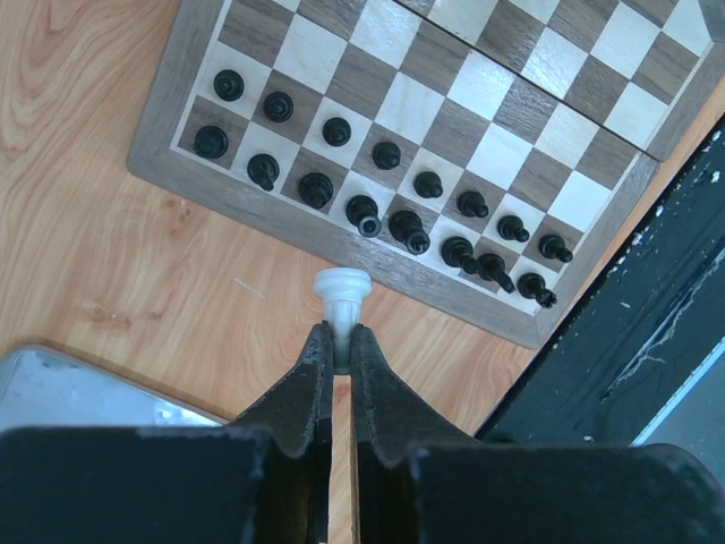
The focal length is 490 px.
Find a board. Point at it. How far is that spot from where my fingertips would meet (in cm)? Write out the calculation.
Where the fingertips would meet: at (343, 334), depth ≈ 14.9 cm
Board: at (368, 65), depth ≈ 26.4 cm
Ahead = object depth - fingertip depth = 26.4 - 14.9 = 11.5 cm
Right of the fingertips ≈ 1.2 cm
Down from the fingertips ≈ -13.2 cm
Total distance = sqrt(ahead^2 + right^2 + down^2) = sqrt(11.5^2 + 1.2^2 + (-13.2)^2) = 17.5 cm
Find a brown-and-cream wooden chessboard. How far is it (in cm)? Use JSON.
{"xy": [525, 99], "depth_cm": 27.8}
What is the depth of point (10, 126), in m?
0.279
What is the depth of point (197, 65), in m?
0.256
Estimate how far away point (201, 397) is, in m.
0.354
